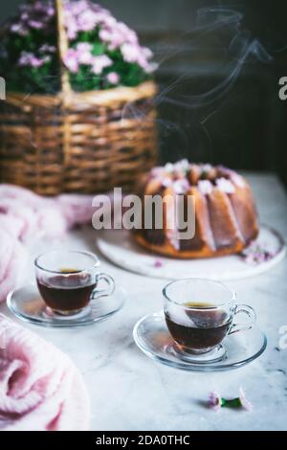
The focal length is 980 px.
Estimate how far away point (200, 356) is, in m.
0.921
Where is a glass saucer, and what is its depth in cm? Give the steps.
Pixel: (208, 362)
Endpoints: (134, 339), (260, 354)
Size in the image = √((260 − 134)² + (354 − 339)²) = 127 px
Actual size ≈ 12.1 cm
Depth = focal length × actual size ÷ size in the image = 980 × 12.1 ÷ 127 = 93.4 cm
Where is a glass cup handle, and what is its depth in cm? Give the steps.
Pixel: (247, 324)
Endpoints: (232, 333), (250, 306)
Size in the image = √((250 − 232)² + (333 − 306)²) = 32 px
Actual size ≈ 3.1 cm
Depth = focal length × actual size ÷ size in the image = 980 × 3.1 ÷ 32 = 94.9 cm
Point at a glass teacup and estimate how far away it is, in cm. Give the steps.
Pixel: (202, 314)
Endpoints: (165, 307), (253, 324)
Size in the image = √((253 − 165)² + (324 − 307)²) = 90 px
Actual size ≈ 8.4 cm
Depth = focal length × actual size ÷ size in the image = 980 × 8.4 ÷ 90 = 91.5 cm
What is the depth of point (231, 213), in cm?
116.3
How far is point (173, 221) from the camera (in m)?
1.155
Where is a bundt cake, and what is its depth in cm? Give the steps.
Pixel: (210, 211)
Endpoints: (142, 203), (256, 218)
Size in the image = √((256 − 142)² + (218 − 203)²) = 115 px
Actual size ≈ 13.8 cm
Depth = focal length × actual size ÷ size in the image = 980 × 13.8 ÷ 115 = 117.6 cm
